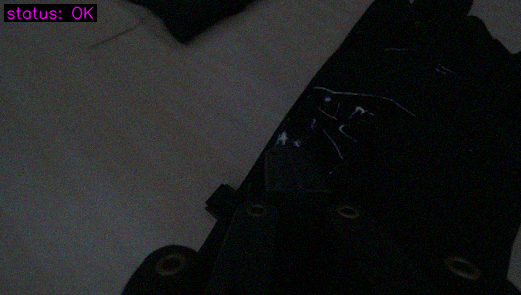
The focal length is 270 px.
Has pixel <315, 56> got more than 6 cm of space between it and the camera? yes
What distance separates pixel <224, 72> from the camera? 14.4 cm
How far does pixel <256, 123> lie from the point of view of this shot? 13.2 cm
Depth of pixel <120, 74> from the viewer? 14.6 cm
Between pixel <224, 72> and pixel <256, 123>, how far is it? 3.5 cm
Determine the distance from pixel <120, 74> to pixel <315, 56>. 10.8 cm
